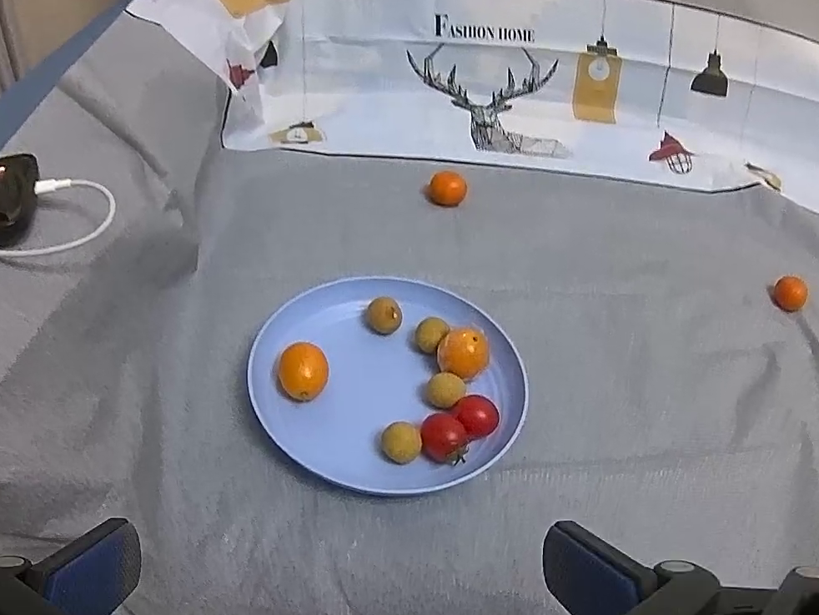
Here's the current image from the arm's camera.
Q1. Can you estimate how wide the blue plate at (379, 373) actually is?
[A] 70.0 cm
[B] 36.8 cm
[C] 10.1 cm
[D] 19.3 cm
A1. D

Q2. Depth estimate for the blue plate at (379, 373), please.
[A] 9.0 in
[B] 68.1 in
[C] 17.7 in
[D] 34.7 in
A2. C

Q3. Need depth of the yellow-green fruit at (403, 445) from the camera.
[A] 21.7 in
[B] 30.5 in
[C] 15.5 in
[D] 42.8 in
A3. C

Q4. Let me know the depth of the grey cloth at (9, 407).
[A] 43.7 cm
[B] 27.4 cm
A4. B

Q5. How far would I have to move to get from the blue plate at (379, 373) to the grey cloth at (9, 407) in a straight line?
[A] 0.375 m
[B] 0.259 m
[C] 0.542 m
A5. B

